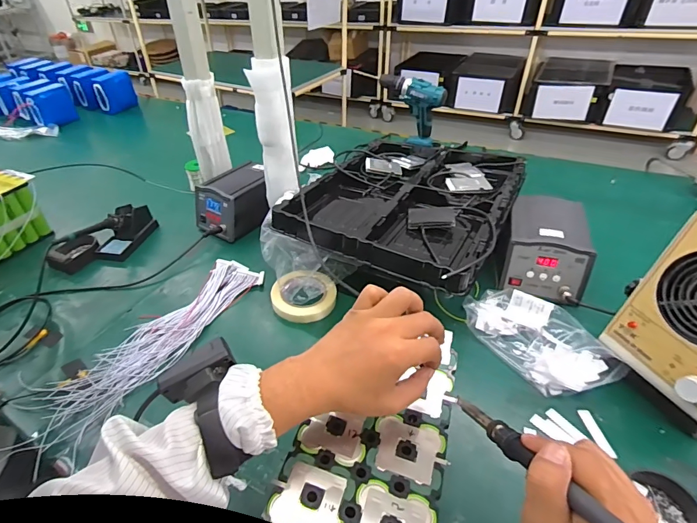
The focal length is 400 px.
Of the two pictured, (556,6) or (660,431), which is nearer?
(660,431)

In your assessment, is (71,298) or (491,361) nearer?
(491,361)

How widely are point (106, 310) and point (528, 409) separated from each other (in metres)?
0.692

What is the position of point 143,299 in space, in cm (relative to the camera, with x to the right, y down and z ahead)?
(-38.0, 7.0, 70.4)

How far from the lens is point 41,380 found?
564 mm

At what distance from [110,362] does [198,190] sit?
41.1cm

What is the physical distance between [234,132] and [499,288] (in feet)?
3.225

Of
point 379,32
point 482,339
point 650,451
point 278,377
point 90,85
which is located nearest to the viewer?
point 278,377

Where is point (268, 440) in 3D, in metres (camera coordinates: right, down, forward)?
(-0.067, 0.148, 0.327)

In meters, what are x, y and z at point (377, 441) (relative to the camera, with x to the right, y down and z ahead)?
(0.025, 0.172, 0.391)

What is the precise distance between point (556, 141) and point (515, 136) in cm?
23.6

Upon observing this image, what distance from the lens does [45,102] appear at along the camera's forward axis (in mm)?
1335

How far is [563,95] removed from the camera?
239.0 centimetres

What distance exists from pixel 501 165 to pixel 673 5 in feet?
6.334

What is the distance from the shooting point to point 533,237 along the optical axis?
707 mm

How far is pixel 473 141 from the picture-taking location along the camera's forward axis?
107.23 inches

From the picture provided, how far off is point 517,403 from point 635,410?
5.70 inches

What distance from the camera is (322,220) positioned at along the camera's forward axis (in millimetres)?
742

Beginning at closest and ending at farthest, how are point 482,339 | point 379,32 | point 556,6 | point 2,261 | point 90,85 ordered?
point 482,339 < point 2,261 < point 90,85 < point 556,6 < point 379,32

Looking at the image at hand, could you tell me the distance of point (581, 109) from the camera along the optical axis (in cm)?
237.8

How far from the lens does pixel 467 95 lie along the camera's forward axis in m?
2.559

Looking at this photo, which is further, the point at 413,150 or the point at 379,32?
the point at 379,32

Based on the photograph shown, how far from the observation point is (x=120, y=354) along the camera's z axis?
0.599 meters
